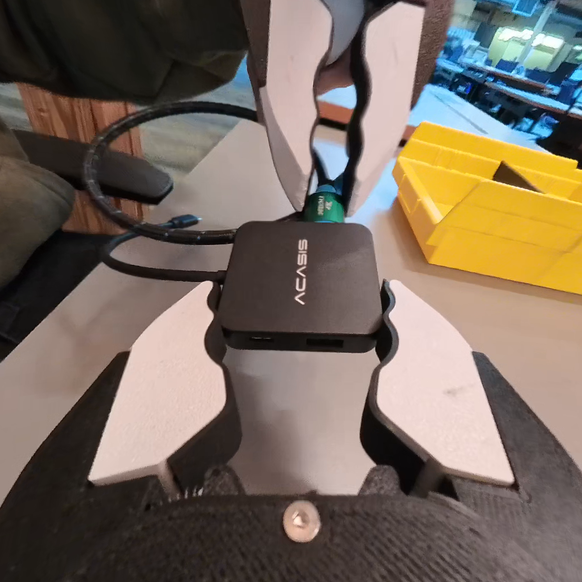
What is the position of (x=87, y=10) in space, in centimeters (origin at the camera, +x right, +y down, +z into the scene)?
(-14.4, -19.9, 23.7)

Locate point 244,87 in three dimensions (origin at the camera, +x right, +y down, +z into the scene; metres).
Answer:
(-0.591, -2.666, 4.274)

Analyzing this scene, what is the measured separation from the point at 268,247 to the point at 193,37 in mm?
200

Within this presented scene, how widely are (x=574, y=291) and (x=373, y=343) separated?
15.85 inches

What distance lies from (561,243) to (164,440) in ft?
1.331

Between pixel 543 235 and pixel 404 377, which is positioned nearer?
pixel 404 377

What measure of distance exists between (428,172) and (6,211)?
48.3cm

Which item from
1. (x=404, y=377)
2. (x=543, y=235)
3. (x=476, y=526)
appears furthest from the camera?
(x=543, y=235)

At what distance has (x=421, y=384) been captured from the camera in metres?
0.077

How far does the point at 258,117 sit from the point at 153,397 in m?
0.146

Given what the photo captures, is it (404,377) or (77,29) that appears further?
(77,29)

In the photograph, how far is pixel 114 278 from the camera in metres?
0.243

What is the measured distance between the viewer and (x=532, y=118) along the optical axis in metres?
2.753

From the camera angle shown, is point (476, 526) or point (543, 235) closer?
point (476, 526)

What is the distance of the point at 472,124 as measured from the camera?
2.990ft

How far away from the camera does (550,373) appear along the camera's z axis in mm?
257

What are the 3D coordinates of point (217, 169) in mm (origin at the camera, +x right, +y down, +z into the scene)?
(-96, -161, 429)

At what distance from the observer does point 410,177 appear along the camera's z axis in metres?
0.413

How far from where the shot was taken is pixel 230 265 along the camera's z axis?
0.417 feet

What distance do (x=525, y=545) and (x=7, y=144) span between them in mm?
381

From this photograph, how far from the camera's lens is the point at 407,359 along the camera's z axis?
85 mm

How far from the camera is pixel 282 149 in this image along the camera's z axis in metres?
0.148

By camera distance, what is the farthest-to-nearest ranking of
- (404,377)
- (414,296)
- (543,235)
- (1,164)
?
1. (543,235)
2. (1,164)
3. (414,296)
4. (404,377)
